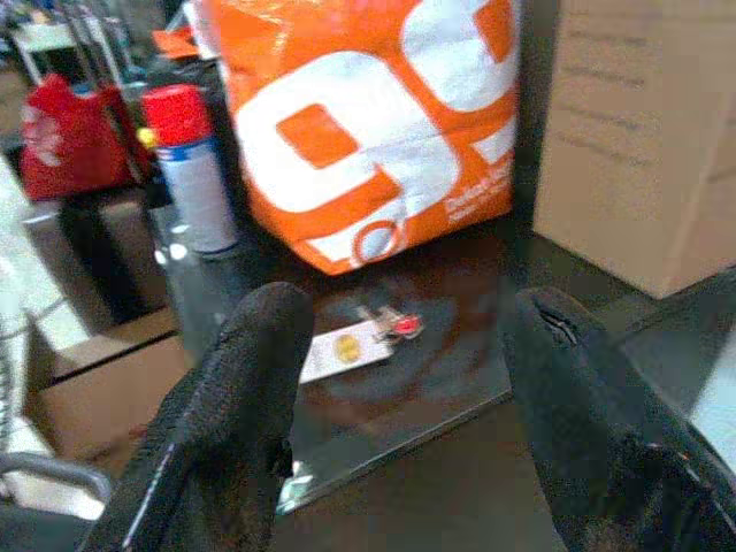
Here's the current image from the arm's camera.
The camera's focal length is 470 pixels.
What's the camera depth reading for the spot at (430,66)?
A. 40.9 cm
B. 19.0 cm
A
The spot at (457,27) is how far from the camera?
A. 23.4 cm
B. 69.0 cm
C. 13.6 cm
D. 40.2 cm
D
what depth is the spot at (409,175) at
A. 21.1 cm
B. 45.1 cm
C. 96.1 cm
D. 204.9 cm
B
